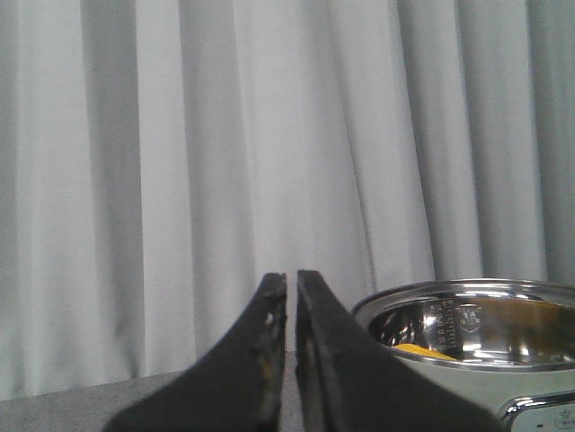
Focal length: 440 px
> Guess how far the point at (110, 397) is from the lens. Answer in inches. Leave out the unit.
25.0
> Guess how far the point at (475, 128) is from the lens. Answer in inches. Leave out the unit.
32.8
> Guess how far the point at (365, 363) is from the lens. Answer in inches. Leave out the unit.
2.8
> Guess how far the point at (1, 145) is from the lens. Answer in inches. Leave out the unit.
27.8
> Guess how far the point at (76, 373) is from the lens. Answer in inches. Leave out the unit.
27.7
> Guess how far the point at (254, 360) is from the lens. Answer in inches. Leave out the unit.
2.8
